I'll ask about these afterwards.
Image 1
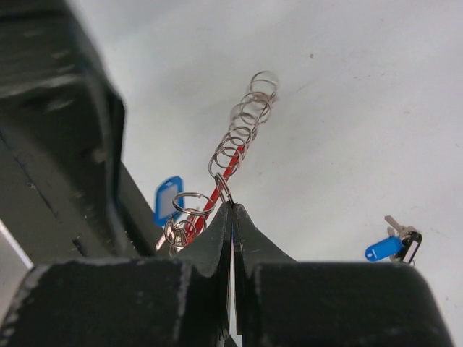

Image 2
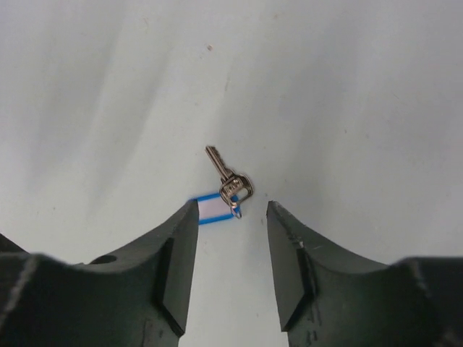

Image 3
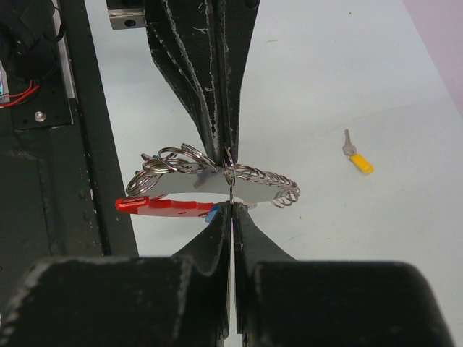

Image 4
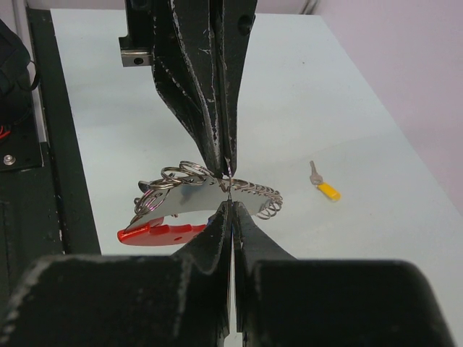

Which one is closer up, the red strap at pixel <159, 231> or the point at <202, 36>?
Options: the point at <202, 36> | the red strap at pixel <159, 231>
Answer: the point at <202, 36>
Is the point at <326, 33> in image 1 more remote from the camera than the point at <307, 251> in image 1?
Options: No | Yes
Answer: No
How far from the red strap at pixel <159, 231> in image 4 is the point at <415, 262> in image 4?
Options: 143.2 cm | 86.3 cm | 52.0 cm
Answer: 52.0 cm
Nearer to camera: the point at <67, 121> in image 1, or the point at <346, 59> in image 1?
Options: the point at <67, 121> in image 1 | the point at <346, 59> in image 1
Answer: the point at <67, 121> in image 1
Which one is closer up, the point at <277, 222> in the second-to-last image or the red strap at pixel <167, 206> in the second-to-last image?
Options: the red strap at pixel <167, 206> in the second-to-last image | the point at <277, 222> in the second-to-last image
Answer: the red strap at pixel <167, 206> in the second-to-last image
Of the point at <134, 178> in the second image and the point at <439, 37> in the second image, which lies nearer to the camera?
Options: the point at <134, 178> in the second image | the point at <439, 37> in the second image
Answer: the point at <439, 37> in the second image
